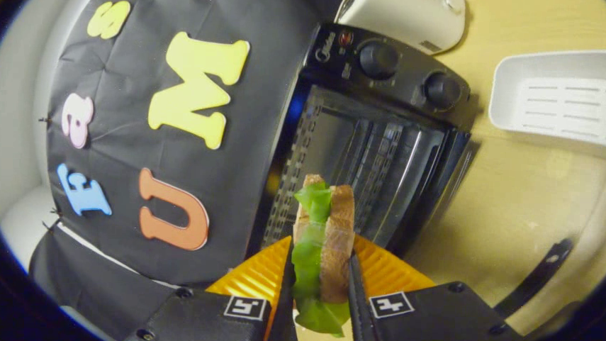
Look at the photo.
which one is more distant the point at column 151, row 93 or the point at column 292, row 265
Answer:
point at column 151, row 93
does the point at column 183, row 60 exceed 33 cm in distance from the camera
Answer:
Yep
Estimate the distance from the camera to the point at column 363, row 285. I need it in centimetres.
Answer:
8.1
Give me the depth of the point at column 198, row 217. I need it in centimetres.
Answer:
70.6
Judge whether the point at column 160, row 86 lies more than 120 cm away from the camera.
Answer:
Nope
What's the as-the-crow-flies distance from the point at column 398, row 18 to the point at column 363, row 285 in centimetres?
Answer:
32.4
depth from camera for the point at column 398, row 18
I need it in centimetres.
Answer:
21.4
